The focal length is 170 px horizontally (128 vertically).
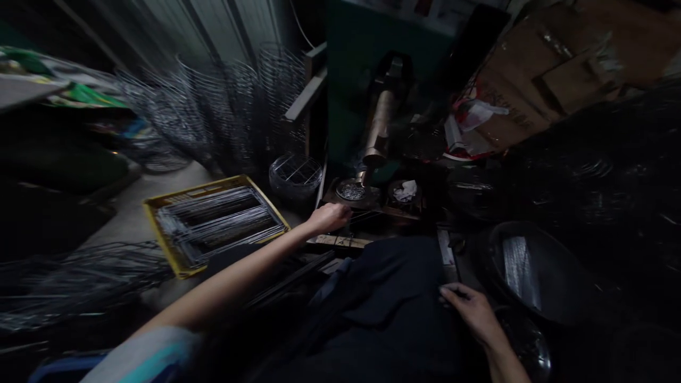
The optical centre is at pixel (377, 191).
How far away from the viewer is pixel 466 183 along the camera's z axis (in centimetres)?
84.5

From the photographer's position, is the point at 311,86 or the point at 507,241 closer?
the point at 311,86

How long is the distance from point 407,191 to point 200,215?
3.668ft

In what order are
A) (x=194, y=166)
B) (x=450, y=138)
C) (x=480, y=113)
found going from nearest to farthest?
(x=450, y=138)
(x=480, y=113)
(x=194, y=166)

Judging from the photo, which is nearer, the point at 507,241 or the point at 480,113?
the point at 480,113

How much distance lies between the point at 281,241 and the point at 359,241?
59.2 cm

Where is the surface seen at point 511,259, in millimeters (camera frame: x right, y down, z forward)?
(533, 358, 665)

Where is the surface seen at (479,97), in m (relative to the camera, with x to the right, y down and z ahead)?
(0.495, -0.601, 0.809)

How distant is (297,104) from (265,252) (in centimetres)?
39.2

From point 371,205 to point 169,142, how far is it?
1.121 m

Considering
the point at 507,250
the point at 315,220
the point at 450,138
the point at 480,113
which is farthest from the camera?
the point at 507,250

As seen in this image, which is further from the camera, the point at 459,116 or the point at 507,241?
the point at 507,241

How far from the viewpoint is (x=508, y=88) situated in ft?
2.580

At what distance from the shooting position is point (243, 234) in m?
0.908

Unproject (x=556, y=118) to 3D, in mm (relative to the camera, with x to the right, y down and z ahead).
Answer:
(841, -449, 784)

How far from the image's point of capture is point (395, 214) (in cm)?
87.2

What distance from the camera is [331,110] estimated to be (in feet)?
1.785

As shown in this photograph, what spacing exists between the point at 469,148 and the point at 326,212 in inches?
30.29

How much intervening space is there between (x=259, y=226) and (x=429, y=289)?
937mm

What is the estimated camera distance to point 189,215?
838mm

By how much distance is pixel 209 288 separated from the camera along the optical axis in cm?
24.5

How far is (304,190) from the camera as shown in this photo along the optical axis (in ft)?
2.705

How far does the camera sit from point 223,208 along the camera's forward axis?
0.909m
